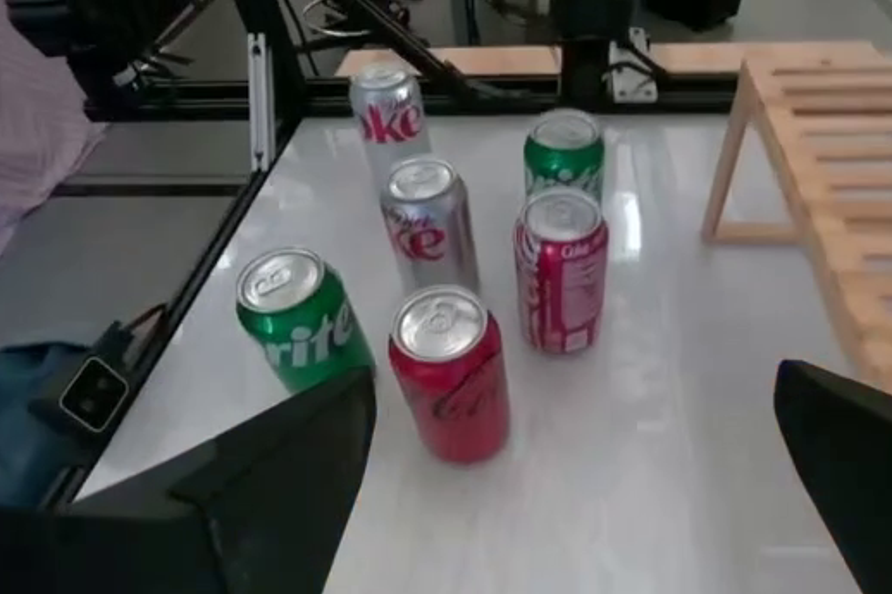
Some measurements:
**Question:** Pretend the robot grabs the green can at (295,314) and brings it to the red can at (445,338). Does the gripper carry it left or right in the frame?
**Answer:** Right.

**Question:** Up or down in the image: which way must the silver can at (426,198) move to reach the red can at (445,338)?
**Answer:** Down.

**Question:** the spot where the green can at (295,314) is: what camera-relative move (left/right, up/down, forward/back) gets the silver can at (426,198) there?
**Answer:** 68 millimeters to the left, 80 millimeters down and 60 millimeters back.

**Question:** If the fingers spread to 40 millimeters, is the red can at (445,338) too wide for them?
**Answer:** Yep.

